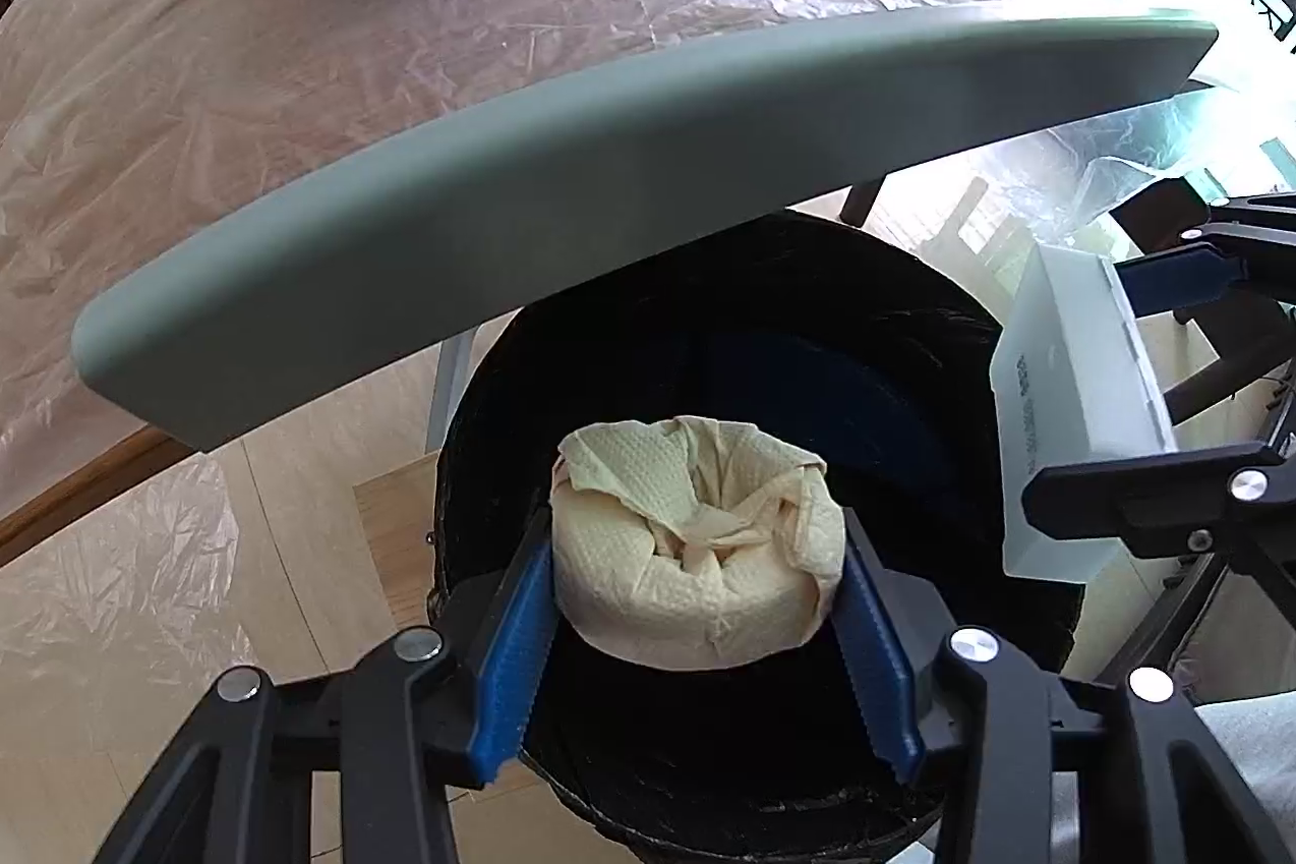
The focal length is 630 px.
Before I pick it up, is the paper wad wider than 3 centimetres?
Answer: yes
Camera distance of the paper wad?
Answer: 9.8 centimetres
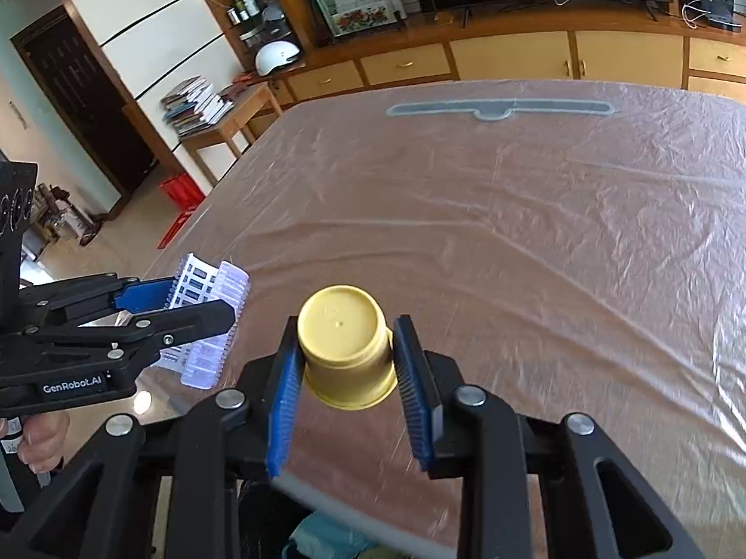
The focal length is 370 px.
Before I pick it up, is the small yellow cup wider than 4 centimetres?
Answer: no
Camera distance of the small yellow cup?
Answer: 10.1 centimetres
